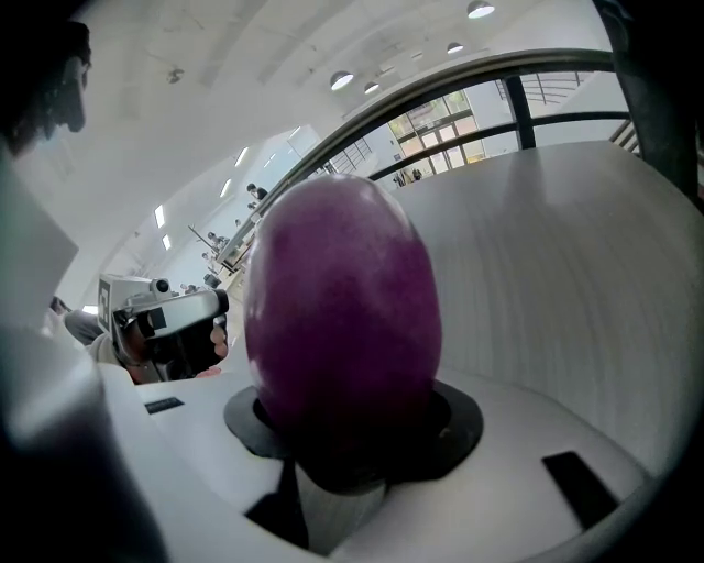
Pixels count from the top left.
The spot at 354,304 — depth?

6.9 centimetres

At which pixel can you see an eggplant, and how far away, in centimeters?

343,308, 6.8 centimetres

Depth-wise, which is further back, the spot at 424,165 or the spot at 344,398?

the spot at 424,165

